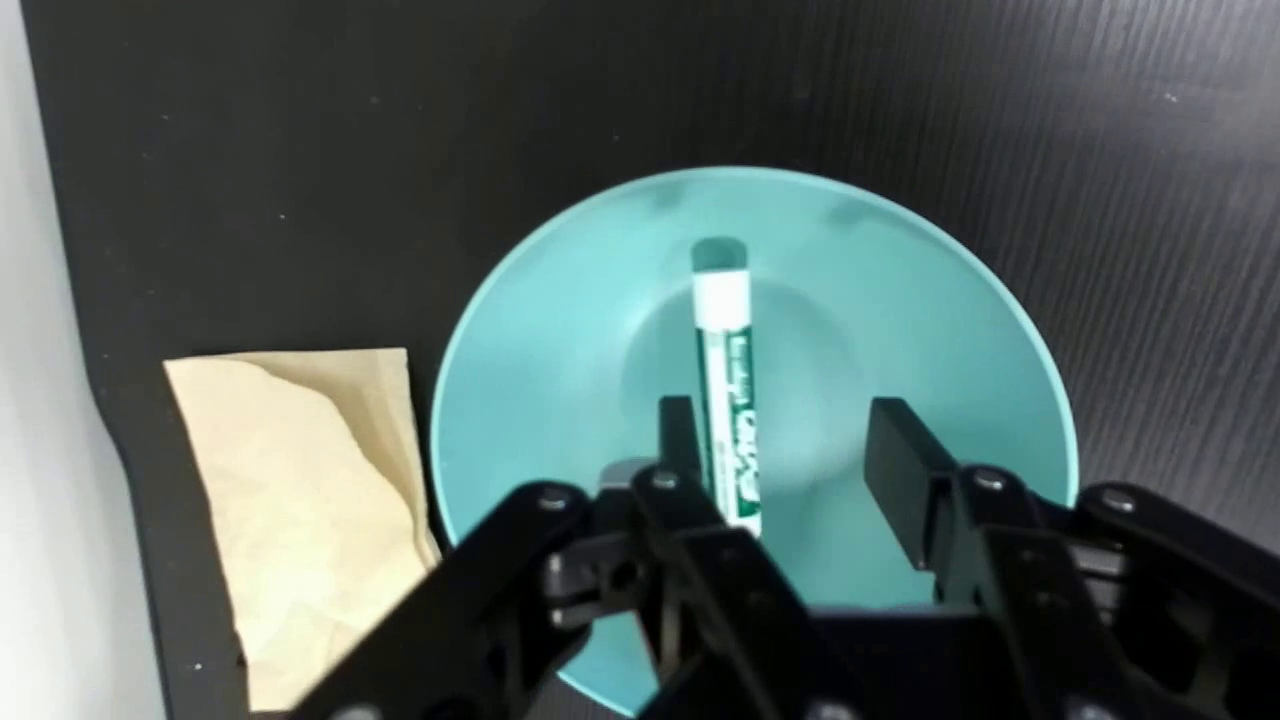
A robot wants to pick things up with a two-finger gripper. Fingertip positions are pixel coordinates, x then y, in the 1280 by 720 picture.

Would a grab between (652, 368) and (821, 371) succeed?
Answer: Yes

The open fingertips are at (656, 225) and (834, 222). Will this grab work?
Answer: No

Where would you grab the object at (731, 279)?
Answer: [[679, 372], [793, 368]]

